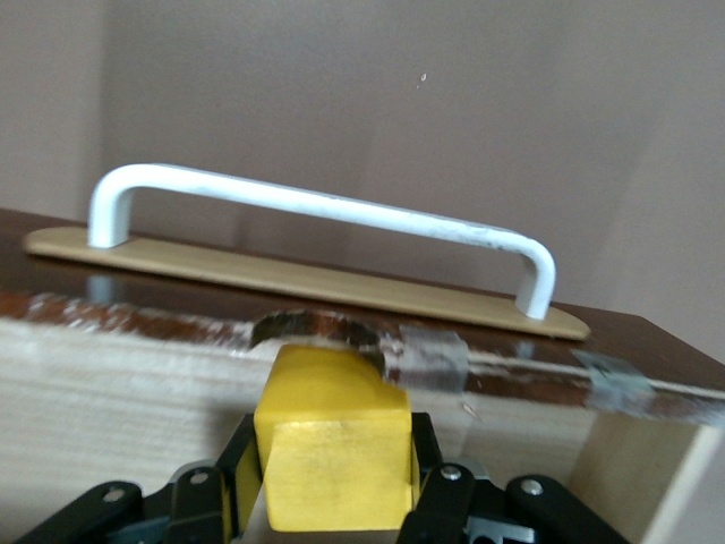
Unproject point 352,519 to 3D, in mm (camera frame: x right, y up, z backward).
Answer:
(-4, -82, -145)

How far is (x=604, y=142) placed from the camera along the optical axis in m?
0.296

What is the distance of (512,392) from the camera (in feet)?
0.435

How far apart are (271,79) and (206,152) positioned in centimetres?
6.1

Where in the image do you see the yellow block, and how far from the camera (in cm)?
(334,457), 13.9 cm

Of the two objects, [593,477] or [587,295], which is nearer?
[593,477]

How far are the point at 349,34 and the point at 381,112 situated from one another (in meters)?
0.049

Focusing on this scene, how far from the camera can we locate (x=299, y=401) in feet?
0.462

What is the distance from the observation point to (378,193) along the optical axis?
0.295 metres

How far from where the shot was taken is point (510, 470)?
22.8 cm

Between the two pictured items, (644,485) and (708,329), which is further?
(708,329)

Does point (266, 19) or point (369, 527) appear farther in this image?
point (266, 19)

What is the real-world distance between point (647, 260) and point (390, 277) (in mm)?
248

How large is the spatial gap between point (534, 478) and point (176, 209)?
26.2 centimetres

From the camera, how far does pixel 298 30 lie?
0.847ft

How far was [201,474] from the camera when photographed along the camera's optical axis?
0.115m

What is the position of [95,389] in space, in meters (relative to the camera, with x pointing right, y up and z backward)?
(-0.122, -0.052, -0.196)

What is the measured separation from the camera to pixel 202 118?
0.271 m
